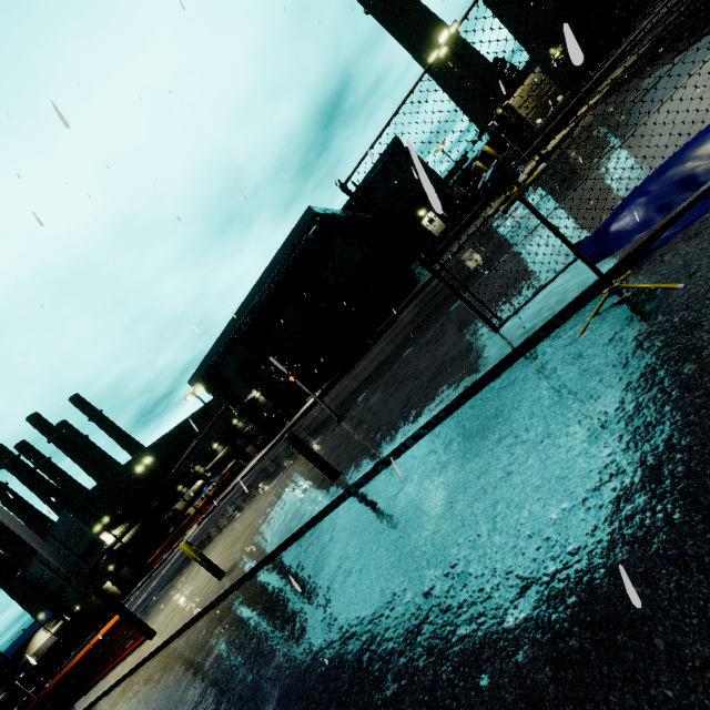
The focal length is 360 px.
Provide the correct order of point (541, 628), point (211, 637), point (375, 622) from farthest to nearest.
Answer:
point (211, 637)
point (375, 622)
point (541, 628)

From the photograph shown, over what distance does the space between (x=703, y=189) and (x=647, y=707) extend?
4140 millimetres

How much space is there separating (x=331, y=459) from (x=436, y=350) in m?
3.33

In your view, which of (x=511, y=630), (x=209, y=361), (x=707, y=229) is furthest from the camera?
(x=209, y=361)

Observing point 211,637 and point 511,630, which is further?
point 211,637

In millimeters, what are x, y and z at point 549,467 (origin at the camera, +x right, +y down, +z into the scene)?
(1404, 812, 2561)

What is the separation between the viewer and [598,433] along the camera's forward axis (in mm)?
2426

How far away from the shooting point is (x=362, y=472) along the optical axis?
546 centimetres

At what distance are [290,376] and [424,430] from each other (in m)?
6.01

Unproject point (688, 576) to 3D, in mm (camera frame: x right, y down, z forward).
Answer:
(1386, 920, 1476)

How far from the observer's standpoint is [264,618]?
189 inches

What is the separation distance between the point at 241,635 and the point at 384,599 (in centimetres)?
336

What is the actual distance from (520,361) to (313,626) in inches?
143

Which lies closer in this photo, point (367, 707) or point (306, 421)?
point (367, 707)

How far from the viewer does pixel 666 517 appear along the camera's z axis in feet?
5.59

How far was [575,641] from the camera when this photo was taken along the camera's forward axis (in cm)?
164

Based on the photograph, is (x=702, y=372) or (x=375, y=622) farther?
(x=375, y=622)

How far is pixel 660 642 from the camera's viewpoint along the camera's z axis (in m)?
1.40

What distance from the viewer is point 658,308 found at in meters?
2.86

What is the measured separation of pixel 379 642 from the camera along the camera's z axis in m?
2.66

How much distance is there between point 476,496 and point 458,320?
17.1 feet

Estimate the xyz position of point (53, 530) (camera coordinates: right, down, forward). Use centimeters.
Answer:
(-4515, 2636, 5322)

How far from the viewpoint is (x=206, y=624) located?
693cm
